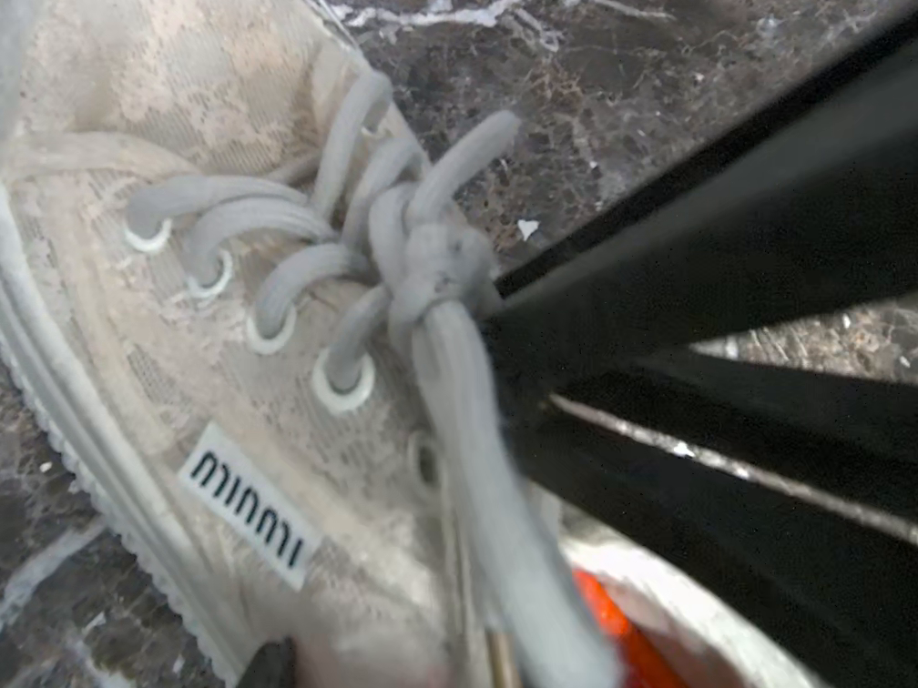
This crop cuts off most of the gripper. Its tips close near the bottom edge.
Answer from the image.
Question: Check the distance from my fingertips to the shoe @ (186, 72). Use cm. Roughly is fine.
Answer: 11 centimeters

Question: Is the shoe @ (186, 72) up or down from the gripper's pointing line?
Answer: up

